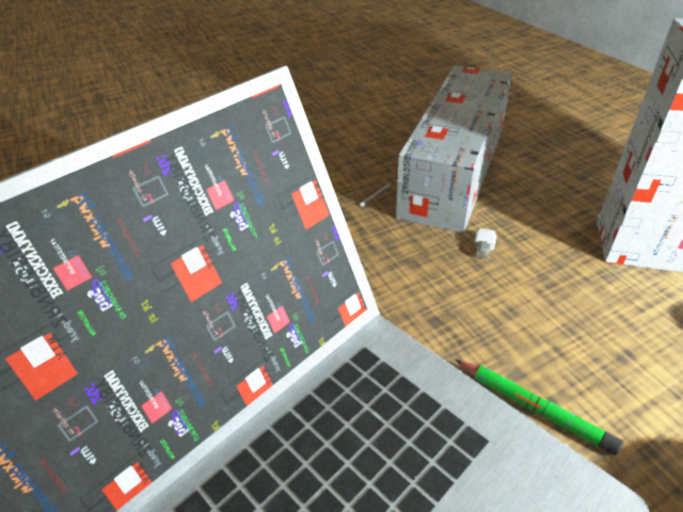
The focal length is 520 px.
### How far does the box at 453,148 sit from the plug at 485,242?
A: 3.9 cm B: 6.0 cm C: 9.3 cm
C: 9.3 cm

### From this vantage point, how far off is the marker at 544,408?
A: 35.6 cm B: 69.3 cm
A: 35.6 cm

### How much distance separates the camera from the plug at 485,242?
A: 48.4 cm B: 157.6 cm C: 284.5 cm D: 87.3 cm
A: 48.4 cm

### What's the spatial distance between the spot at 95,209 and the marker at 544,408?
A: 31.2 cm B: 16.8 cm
A: 31.2 cm

